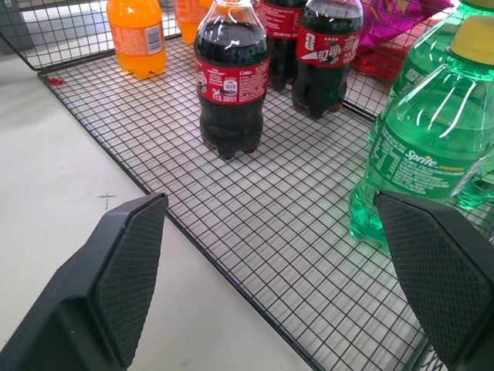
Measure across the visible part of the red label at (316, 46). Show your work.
Physical span ≈ 6.0 cm
Edges: (296, 45), (355, 49)
Span in pixels = sqrt((355 - 296)^2 + (49 - 45)^2) = 59 px
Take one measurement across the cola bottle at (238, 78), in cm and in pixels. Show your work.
Physical span ≈ 6.0 cm
Edges: (198, 81), (267, 76)
Span in pixels = sqrt((267 - 198)^2 + (81 - 76)^2) = 69 px
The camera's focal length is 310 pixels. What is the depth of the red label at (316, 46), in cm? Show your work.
Depth = focal length * physical span / span in pixels = 310 * 6.0 / 59 = 31.5 cm
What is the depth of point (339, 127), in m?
0.361
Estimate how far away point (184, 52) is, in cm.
47.2
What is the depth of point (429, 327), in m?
0.074
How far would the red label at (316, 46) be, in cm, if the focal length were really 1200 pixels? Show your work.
Depth = focal length * physical span / span in pixels = 1200 * 6.0 / 59 = 122.0 cm
